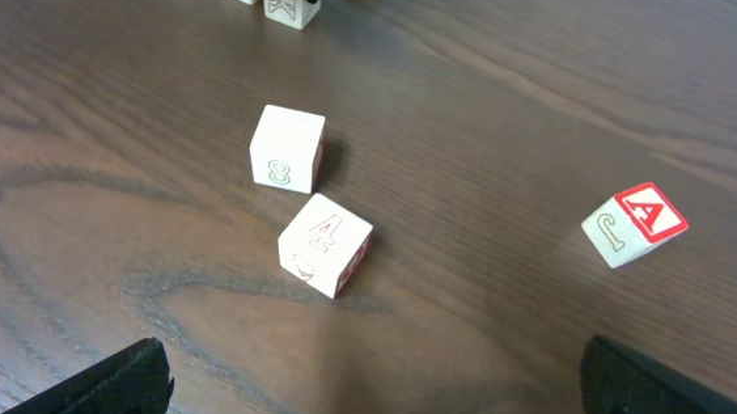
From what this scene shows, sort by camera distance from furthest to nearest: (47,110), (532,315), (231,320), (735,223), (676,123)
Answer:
(676,123) > (735,223) > (47,110) > (532,315) > (231,320)

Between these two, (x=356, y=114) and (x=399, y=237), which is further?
(x=356, y=114)

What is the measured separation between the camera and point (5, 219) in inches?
7.59

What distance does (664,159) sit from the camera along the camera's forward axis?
10.81 inches

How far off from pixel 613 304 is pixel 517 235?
0.058m

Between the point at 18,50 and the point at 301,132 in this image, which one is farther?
the point at 18,50

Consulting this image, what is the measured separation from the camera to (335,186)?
0.745ft

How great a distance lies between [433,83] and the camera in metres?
0.280

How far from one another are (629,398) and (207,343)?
0.155m

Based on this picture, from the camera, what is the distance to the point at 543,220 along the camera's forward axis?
0.772 feet

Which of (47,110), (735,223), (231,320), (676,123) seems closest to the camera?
(231,320)

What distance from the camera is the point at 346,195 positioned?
0.225 meters

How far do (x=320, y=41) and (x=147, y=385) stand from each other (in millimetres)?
248

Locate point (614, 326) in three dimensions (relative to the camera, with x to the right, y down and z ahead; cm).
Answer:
(12.2, 5.9, 20.8)

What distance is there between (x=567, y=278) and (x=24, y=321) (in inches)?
9.81

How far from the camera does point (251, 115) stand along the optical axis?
0.800ft

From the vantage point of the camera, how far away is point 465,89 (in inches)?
11.06

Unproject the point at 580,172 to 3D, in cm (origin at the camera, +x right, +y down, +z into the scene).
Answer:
(12.9, -2.1, 25.8)

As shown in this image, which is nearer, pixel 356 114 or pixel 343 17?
pixel 356 114

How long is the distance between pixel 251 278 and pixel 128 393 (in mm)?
114

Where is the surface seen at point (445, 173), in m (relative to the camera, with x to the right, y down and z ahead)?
(0.044, -0.019, 0.242)

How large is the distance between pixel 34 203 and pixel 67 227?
0.070 ft

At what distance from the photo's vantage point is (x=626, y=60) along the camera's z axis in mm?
324
